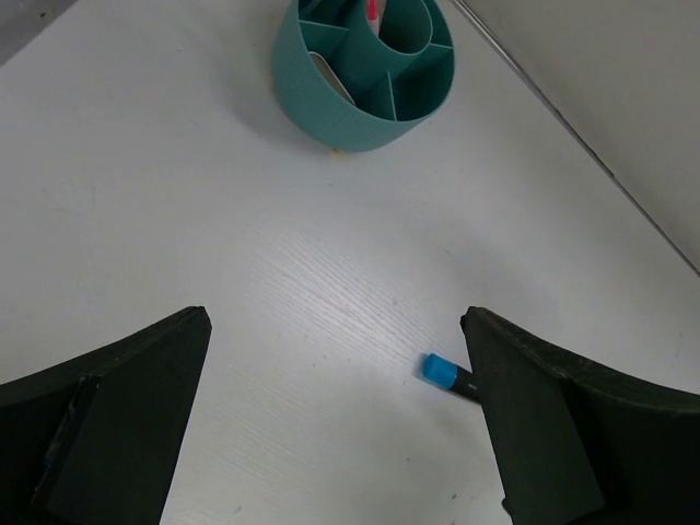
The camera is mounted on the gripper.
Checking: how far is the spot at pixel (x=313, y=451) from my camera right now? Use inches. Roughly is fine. 15 inches
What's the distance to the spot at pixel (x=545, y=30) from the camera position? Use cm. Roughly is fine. 52 centimetres
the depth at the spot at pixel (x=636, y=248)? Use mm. 629 millimetres
